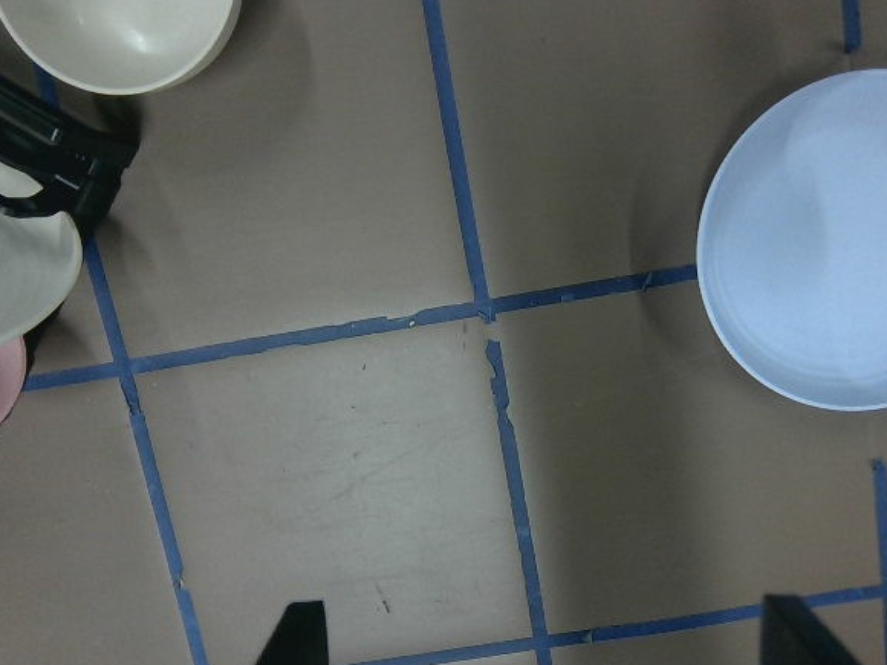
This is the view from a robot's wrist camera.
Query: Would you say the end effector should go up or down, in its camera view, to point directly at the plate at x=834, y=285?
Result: Go up.
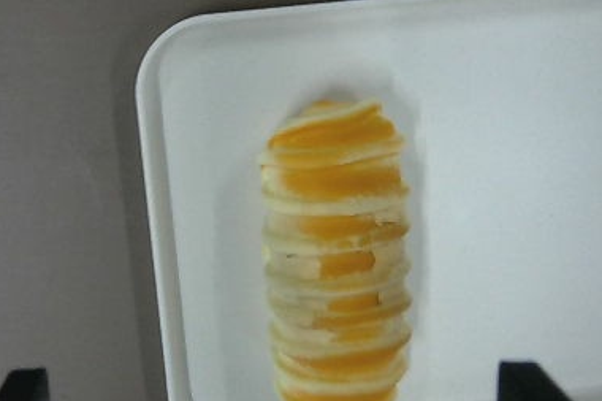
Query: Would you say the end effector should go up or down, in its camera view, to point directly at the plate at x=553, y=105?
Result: Go up.
